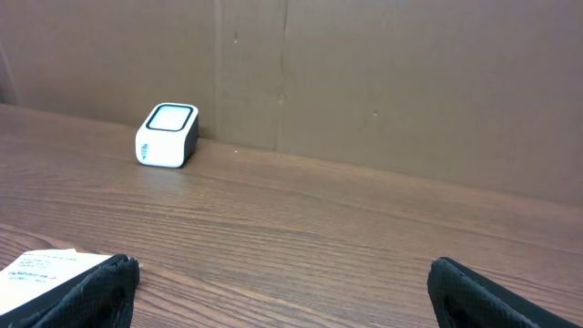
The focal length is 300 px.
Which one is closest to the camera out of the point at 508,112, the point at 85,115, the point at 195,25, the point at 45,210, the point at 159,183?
the point at 45,210

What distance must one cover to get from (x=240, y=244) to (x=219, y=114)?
14.64 inches

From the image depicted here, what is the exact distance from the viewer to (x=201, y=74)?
641 mm

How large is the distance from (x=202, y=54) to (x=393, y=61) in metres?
0.385

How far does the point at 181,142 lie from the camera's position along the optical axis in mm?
532

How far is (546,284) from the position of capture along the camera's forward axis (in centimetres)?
36.5

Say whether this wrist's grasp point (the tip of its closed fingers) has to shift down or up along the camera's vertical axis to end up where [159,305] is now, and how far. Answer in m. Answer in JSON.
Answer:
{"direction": "down", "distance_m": 0.106}

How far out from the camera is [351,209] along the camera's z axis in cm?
48.1

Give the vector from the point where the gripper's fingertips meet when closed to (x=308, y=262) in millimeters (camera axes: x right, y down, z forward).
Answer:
(24, 88, 267)

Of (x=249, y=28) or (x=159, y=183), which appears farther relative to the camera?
(x=249, y=28)

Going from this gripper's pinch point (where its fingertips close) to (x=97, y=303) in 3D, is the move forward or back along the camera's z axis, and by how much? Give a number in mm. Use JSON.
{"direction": "back", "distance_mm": 21}

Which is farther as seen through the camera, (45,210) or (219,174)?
(219,174)

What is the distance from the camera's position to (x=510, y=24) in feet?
1.572

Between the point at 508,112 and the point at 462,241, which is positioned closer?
the point at 462,241

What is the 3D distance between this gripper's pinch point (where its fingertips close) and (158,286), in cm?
27.2

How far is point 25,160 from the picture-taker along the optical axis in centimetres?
52.4

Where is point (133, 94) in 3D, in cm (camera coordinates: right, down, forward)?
(-37.2, -16.4, 70.4)

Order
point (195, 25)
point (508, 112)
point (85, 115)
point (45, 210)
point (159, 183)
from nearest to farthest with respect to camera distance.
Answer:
point (45, 210), point (159, 183), point (508, 112), point (195, 25), point (85, 115)

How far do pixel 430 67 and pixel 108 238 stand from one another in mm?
575

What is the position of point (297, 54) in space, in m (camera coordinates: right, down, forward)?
(0.017, -0.212, 0.577)

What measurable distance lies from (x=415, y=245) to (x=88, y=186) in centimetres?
50.7

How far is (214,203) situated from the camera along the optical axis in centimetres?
45.9

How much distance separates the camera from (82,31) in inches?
26.54

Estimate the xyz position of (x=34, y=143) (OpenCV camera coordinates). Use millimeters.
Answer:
(-517, -39, 594)

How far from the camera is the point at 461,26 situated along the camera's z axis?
49.6cm

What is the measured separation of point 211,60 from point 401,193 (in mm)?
467

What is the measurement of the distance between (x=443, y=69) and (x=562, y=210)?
343 mm
